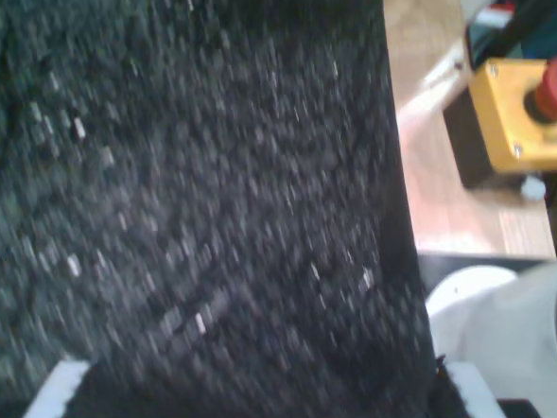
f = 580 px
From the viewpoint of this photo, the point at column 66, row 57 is 28 centimetres away.
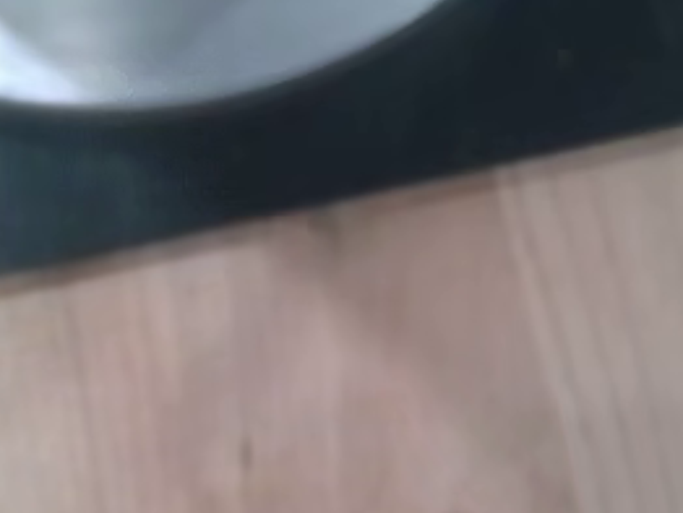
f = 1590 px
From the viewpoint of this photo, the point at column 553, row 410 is 18 centimetres away.
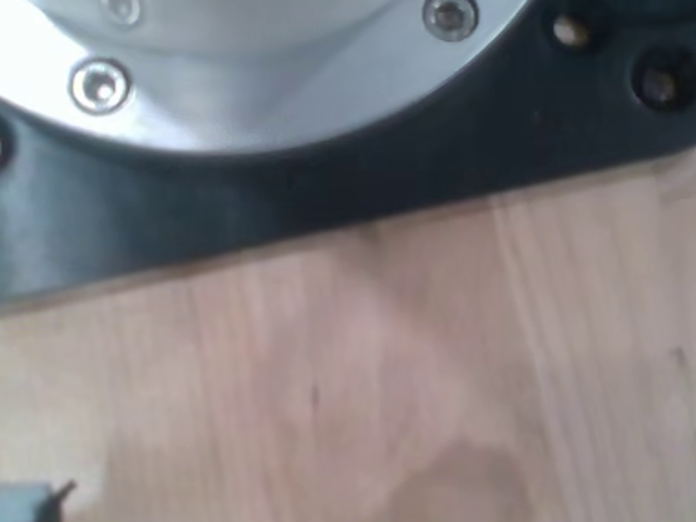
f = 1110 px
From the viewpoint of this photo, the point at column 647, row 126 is 18 centimetres away.
